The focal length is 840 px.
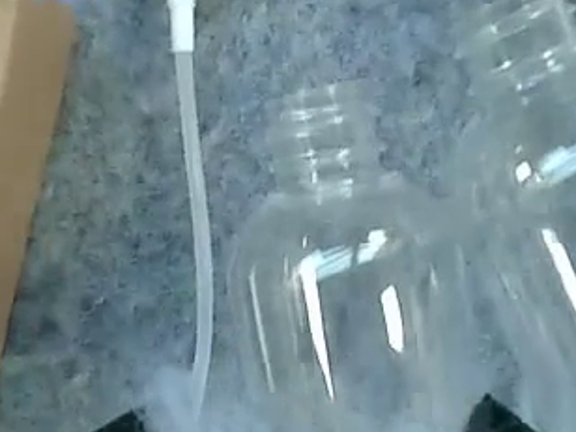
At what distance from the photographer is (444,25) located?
16.8 centimetres

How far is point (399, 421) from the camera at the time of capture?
0.177 metres

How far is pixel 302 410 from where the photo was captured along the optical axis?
0.177 m

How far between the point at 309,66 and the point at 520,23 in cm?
3.9

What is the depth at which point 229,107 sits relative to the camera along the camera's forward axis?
170 millimetres

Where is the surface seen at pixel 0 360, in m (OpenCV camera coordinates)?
(-0.062, 0.031, 0.176)

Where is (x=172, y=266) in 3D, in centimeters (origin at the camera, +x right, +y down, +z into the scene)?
(-2.4, 1.0, 17.4)

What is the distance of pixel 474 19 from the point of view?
168 mm

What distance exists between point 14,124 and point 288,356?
7.3cm

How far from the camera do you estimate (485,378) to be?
17.5cm

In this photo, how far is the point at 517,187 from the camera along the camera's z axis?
0.562 feet

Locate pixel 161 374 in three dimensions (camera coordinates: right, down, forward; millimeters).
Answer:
(-27, 34, 177)

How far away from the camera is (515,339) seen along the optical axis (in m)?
0.174

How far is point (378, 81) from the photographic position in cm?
17.0

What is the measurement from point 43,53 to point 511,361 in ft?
0.356

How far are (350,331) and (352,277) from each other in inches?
0.45

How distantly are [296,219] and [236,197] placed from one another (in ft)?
0.042

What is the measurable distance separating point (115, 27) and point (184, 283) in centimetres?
5.3
